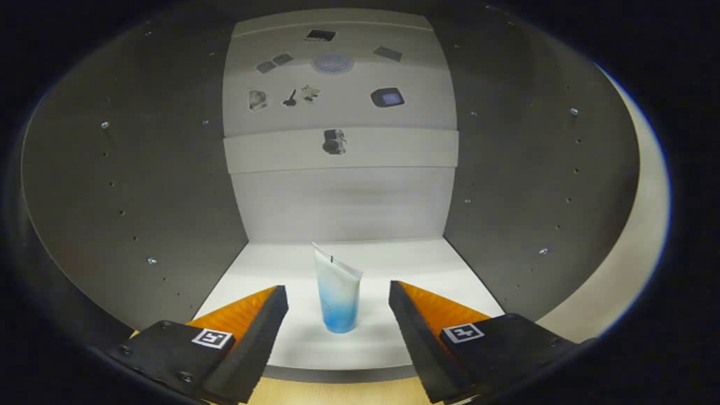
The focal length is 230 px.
Prompt: Depth reading at the spot at pixel (426, 311), in millimetres? No need to be exact. Reply in plain English.
Response: I'd say 109 mm.

Prompt: Checking: how far is the spot at pixel (444, 339) from the spot at pixel (426, 311), in millimetres? No need to be exact. Reply in plain English.
Response: About 31 mm apart.

Prompt: Which object, the spot at pixel (215, 338) or the spot at pixel (418, 301), has more distance to the camera? Reply in plain English.
Response: That's the spot at pixel (418, 301).

